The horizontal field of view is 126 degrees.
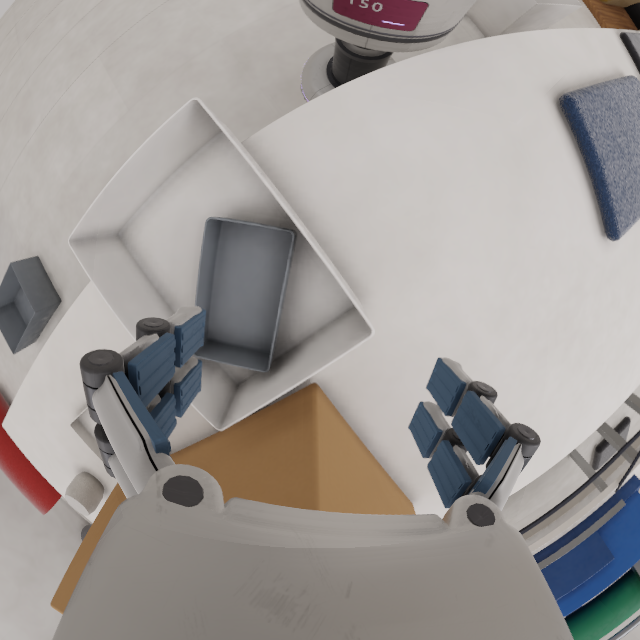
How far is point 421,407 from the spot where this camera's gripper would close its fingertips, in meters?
0.061

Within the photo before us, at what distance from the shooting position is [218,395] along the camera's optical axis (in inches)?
18.02

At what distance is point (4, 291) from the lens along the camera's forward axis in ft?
3.627

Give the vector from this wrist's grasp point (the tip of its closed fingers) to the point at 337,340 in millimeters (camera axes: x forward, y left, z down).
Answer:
(265, -26, 0)

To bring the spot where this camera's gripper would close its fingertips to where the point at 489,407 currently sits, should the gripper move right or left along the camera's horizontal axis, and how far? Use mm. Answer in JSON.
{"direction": "right", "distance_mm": 70}

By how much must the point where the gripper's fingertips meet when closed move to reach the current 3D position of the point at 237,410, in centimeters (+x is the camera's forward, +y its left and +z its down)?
(28.0, 12.7, 11.2)

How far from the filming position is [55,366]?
527 mm

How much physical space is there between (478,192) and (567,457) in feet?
9.931

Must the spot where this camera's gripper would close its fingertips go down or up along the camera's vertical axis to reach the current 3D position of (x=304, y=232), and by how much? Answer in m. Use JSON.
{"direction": "up", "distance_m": 0.127}

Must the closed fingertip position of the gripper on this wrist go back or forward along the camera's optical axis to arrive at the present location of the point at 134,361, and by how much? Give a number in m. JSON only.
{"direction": "back", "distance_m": 0.069}

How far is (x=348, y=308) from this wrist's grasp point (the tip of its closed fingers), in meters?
0.347

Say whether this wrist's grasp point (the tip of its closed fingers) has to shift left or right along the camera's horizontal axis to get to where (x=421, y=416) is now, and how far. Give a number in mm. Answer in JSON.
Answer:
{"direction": "right", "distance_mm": 57}

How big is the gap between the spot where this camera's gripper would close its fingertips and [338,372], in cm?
39.2

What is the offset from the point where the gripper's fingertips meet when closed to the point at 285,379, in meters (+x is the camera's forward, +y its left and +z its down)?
(0.266, 0.048, 0.057)

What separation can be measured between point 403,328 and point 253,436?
32.8 centimetres

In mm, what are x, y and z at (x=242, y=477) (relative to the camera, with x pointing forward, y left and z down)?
(382, 116, 236)

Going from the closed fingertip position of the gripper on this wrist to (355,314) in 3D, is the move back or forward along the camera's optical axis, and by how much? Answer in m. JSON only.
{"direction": "forward", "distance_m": 0.306}

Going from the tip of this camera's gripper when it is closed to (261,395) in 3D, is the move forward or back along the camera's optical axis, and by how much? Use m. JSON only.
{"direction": "forward", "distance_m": 0.271}

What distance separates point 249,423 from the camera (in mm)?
526

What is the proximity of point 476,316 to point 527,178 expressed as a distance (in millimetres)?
297
